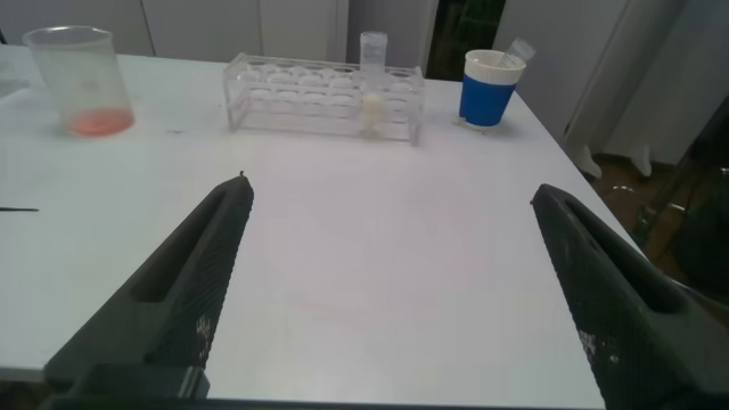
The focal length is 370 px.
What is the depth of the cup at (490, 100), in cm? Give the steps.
Physical size ~ 10.4 cm
Edges: (487, 128), (497, 51)
Apparent size = sqrt((497 - 487)**2 + (128 - 51)**2) = 78 px
Depth = focal length * physical size / apparent size = 370 * 10.4 / 78 = 49.3 cm
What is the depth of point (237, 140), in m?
0.445
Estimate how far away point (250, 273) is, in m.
0.288
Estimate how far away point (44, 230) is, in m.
0.310
